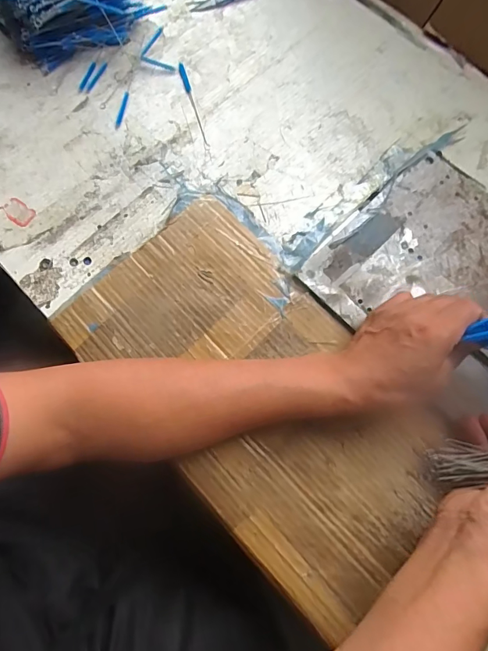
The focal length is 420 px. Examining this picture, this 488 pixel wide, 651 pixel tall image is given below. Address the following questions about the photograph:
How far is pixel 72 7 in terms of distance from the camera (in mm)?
431

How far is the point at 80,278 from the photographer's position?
415 mm

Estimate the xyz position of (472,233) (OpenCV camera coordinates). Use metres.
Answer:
(0.239, -0.102, 0.479)

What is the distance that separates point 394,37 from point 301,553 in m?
0.624

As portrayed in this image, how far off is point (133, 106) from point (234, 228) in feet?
0.663

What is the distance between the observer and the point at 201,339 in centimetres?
41.4

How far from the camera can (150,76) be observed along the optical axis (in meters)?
0.489

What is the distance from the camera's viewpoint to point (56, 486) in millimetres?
428

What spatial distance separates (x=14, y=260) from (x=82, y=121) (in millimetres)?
190

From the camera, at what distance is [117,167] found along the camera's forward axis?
1.475 feet

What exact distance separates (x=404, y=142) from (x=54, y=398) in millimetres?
480

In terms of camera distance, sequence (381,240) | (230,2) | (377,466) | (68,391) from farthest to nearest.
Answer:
(230,2)
(381,240)
(377,466)
(68,391)

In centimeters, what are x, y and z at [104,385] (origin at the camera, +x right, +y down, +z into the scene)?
(-11.3, 4.7, 32.1)

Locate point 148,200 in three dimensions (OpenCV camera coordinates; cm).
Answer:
(-10.9, -14.1, 44.6)

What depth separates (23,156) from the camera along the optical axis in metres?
0.437

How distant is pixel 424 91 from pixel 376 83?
60mm

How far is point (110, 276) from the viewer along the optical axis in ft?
1.365

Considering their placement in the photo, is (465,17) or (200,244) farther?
(465,17)

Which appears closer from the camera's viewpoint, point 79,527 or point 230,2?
point 79,527

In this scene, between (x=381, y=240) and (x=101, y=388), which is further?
(x=381, y=240)

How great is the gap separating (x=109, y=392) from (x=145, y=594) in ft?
0.815

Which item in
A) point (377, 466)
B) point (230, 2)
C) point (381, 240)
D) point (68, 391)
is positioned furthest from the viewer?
point (230, 2)

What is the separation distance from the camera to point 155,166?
457 mm
